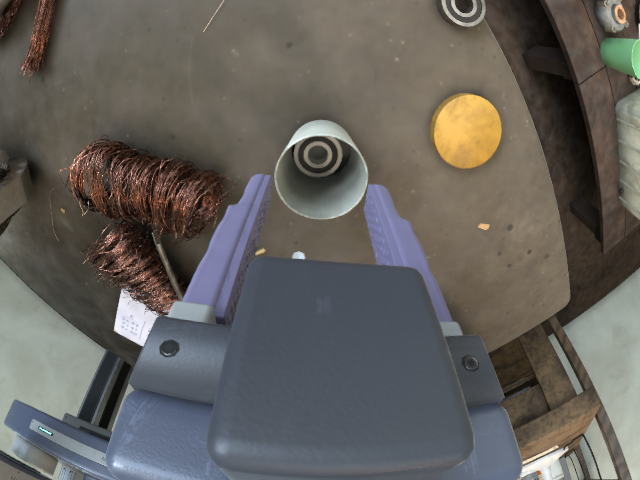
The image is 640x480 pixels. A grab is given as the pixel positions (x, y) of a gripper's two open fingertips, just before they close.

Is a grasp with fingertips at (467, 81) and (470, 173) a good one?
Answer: Yes

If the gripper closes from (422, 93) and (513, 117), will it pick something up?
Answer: No

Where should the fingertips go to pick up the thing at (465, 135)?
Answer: [[440, 172], [488, 87]]

